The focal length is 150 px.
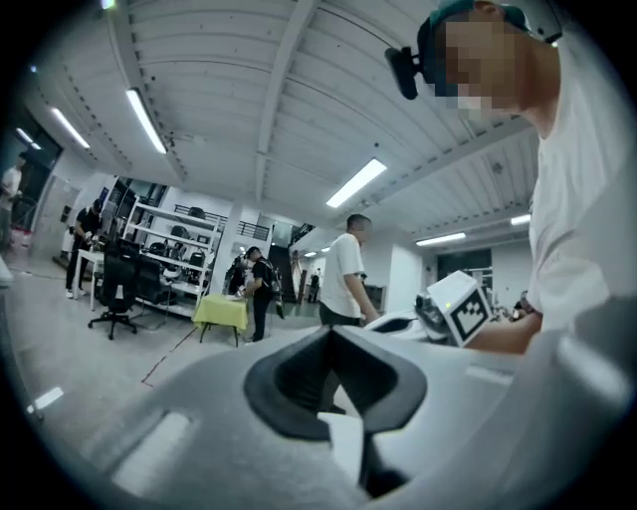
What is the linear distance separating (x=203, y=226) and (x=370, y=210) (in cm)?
366.2

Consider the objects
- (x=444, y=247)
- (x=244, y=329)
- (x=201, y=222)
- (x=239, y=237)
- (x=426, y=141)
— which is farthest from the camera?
(x=239, y=237)

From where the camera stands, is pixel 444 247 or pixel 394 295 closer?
pixel 394 295

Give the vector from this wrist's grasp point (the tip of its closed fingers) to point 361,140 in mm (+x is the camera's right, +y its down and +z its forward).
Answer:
(481, -1525, 1551)

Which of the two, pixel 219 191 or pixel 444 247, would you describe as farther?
pixel 444 247

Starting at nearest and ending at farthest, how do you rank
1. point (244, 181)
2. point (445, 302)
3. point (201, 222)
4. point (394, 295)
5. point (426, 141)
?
point (445, 302) → point (426, 141) → point (201, 222) → point (244, 181) → point (394, 295)

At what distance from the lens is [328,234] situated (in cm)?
486.5

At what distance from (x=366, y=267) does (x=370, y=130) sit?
3.57 metres

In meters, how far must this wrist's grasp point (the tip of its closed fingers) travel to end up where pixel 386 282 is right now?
3.97

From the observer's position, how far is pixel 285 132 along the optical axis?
1674mm

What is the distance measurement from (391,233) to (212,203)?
7951 millimetres

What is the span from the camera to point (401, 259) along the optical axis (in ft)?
12.69

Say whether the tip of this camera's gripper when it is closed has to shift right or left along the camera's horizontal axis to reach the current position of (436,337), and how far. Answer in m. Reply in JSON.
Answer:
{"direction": "right", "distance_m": 0.151}

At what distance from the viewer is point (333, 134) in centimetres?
164.3

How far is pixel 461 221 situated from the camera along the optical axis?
2.80 metres

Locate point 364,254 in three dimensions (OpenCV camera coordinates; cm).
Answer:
(127.6, 3.2, 463.5)

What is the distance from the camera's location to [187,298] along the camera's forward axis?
2.63 m

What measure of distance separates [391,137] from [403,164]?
0.52 m

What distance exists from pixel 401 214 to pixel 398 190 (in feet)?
3.85

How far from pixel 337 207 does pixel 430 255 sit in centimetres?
372.2

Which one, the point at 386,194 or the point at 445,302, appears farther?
the point at 386,194

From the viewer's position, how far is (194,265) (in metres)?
2.38

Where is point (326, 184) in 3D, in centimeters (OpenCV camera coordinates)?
(5.1, -132.0, 272.6)

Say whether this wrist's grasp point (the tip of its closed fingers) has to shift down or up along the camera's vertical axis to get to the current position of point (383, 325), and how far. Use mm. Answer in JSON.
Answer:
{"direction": "down", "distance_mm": 81}

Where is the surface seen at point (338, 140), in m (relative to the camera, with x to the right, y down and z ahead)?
(0.194, -1.503, 1.723)

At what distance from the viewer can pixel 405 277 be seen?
3.86m

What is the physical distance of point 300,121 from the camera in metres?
1.48
